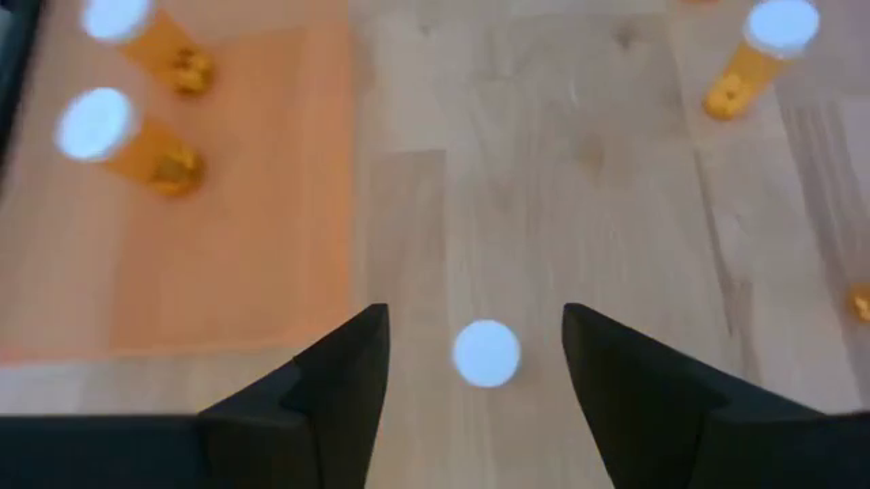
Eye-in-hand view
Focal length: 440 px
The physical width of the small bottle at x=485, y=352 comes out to 2.7 cm.
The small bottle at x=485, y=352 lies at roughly 17.4 cm from the camera.
